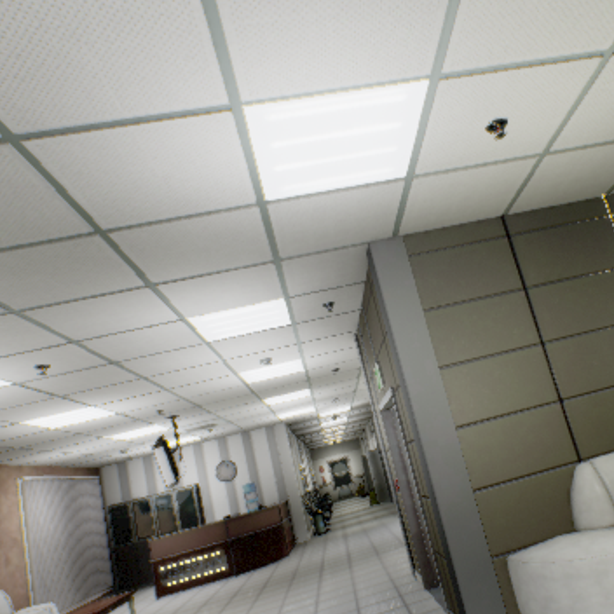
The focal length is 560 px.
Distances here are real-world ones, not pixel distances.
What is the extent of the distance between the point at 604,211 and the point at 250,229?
124 inches

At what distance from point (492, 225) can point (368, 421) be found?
1944 cm

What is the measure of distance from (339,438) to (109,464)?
15643 mm

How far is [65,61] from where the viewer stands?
243cm

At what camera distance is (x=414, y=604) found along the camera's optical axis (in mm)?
5619

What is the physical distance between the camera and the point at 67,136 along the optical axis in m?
2.86

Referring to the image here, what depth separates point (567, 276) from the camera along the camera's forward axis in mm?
4575

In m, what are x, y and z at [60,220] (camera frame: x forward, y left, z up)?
(3.56, 1.38, 0.48)

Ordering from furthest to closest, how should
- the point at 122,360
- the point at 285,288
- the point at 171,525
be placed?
1. the point at 171,525
2. the point at 122,360
3. the point at 285,288

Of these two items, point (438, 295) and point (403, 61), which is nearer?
point (403, 61)

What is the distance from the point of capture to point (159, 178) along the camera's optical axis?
131 inches

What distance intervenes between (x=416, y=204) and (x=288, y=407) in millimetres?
9748

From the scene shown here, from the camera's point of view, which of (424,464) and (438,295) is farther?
(438,295)

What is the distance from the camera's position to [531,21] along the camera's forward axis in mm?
2563

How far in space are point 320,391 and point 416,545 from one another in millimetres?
6051

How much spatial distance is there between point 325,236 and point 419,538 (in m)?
3.86

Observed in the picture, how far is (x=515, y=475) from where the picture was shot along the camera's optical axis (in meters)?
4.12

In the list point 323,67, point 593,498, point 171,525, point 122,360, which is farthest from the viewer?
point 171,525

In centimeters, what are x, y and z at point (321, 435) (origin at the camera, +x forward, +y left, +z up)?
(2425, -79, -562)

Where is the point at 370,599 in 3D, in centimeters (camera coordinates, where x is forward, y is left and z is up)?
(642, -78, -348)

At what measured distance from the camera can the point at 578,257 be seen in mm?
4622

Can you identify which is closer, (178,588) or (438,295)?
(438,295)

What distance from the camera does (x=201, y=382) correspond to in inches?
339
